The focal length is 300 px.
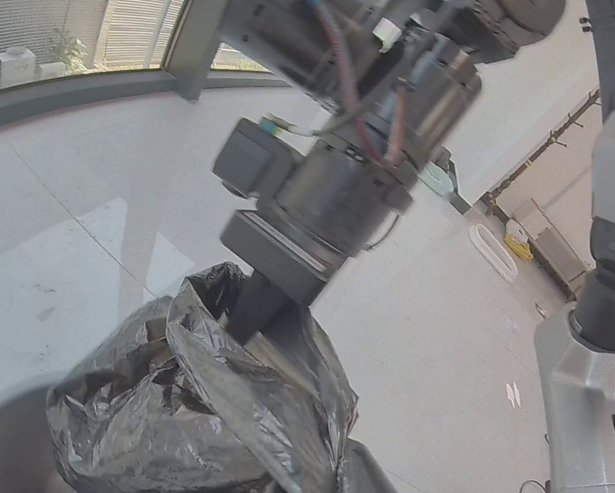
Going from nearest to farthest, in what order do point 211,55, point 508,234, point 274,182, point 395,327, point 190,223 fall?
point 274,182 < point 190,223 < point 395,327 < point 211,55 < point 508,234

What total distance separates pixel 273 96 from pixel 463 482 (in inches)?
70.91

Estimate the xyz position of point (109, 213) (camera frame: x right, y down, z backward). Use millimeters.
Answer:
(-409, -77, -573)

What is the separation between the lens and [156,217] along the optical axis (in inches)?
25.00

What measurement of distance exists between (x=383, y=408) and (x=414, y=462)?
144 mm

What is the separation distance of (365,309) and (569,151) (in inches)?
124.55

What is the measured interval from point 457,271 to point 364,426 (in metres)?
1.022

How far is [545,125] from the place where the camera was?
1706 mm

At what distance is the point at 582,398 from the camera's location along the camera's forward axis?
20.9 cm

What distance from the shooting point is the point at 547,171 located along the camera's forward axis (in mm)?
2579

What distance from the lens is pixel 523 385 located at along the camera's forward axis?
1.030 meters

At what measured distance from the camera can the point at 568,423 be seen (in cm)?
20.1

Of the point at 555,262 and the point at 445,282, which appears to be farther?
the point at 555,262

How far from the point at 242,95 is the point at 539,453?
196.4 cm

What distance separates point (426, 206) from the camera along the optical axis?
172.1 centimetres

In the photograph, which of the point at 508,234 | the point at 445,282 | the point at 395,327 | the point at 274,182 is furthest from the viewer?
the point at 508,234

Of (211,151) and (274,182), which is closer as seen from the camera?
(274,182)

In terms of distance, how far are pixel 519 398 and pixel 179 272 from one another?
1279 millimetres

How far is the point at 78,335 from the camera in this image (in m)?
0.395

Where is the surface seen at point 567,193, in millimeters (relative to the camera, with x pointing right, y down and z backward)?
(2698, -637, -2567)

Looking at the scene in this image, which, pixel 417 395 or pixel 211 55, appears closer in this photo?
pixel 417 395

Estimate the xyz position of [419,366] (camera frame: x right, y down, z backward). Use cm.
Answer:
(30.6, 32.5, -75.7)

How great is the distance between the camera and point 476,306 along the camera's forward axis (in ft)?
4.006
